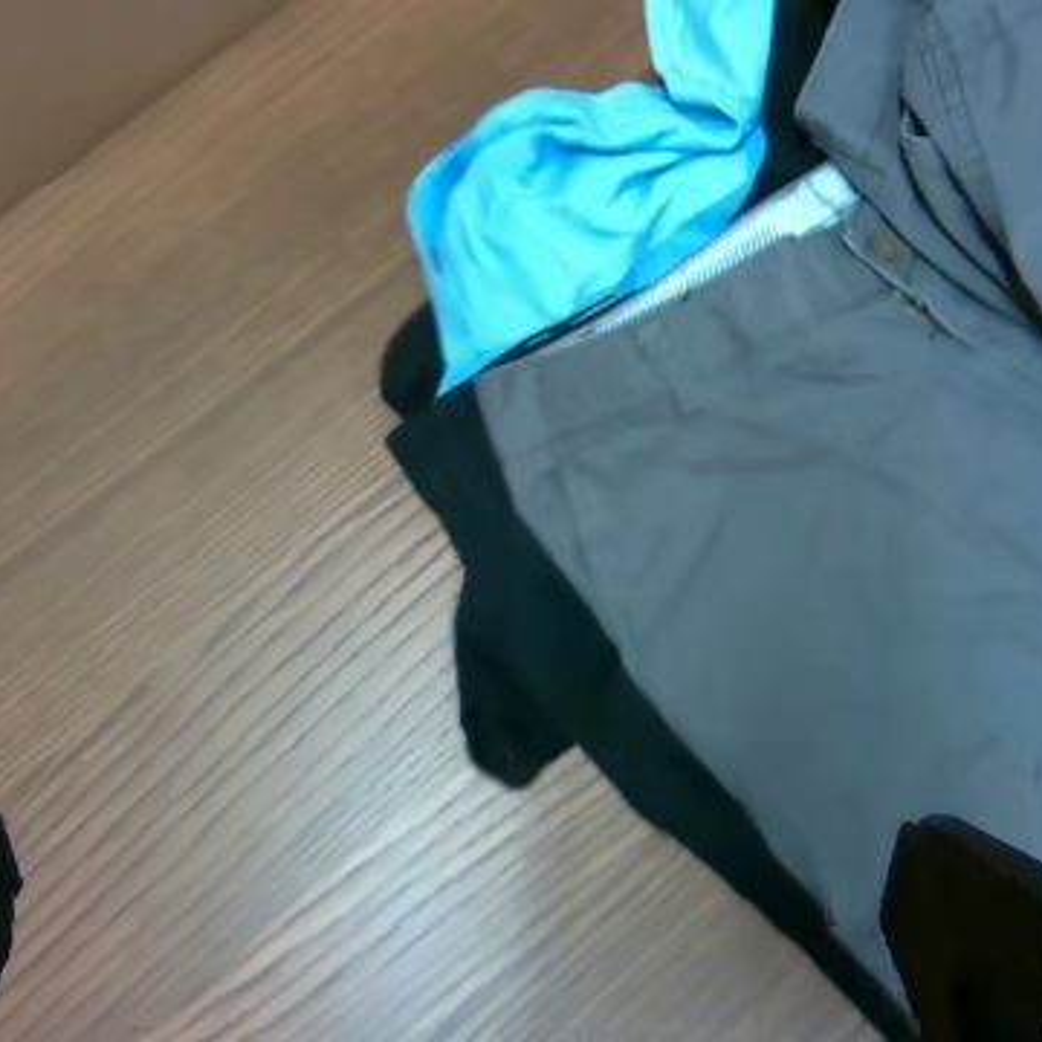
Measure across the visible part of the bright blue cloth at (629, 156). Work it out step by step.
True span: about 19.9 cm
Edge pixels: (429, 298), (771, 56)
Span in pixels = sqrt((771 - 429)^2 + (298 - 56)^2) = 419 px
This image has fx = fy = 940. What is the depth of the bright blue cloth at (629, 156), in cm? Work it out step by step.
Depth = focal length * true span / span in pixels = 940 * 19.9 / 419 = 44.6 cm
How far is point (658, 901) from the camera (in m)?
0.376
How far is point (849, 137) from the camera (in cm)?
39.6
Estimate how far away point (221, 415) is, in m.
0.454
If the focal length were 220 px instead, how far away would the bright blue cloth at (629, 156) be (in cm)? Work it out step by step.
Depth = focal length * true span / span in pixels = 220 * 19.9 / 419 = 10.4 cm
